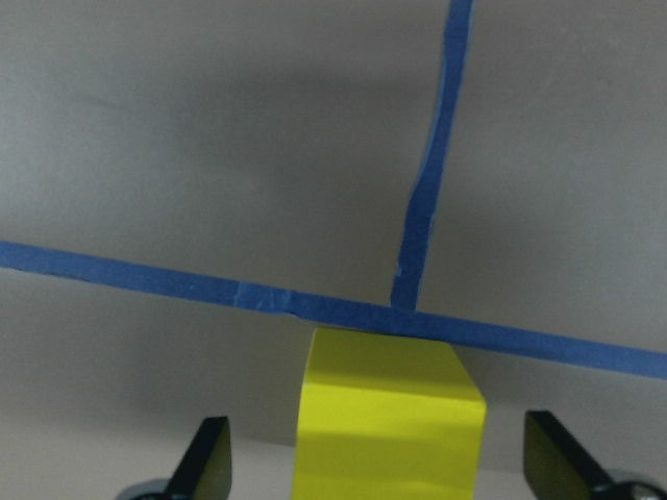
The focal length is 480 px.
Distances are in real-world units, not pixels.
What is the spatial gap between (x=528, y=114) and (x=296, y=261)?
0.316ft

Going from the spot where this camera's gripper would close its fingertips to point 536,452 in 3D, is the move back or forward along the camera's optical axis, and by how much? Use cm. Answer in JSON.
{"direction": "back", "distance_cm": 2.3}

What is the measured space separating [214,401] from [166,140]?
3.83 inches

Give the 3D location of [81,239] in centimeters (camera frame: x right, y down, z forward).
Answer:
(-9.2, -0.4, 17.4)

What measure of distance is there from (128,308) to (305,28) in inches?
4.63

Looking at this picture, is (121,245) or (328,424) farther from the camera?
(121,245)

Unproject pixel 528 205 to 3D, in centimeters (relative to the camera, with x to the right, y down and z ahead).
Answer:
(6.8, -1.5, 17.1)

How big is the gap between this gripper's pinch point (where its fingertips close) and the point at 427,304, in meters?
0.05

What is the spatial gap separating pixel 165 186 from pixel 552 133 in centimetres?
13.7

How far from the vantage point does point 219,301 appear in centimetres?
17.6

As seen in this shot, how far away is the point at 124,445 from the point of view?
183mm

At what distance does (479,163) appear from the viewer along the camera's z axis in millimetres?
169

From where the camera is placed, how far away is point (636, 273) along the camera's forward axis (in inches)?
6.84

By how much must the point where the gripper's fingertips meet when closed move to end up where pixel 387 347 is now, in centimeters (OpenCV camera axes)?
(0.5, -2.5, 0.1)

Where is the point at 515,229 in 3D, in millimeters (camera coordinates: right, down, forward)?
(63, -7, 172)

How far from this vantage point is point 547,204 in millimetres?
171

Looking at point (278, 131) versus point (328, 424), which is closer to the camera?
point (328, 424)

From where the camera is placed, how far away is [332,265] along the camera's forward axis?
0.572ft

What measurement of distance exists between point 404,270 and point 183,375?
91mm

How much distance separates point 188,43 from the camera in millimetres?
165

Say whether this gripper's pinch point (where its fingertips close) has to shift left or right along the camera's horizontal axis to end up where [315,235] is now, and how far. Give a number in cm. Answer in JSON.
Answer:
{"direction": "left", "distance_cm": 2.0}

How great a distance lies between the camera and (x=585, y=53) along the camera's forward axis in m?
0.16

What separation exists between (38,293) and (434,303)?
145 mm

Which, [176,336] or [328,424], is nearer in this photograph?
[328,424]

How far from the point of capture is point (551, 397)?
7.10 inches
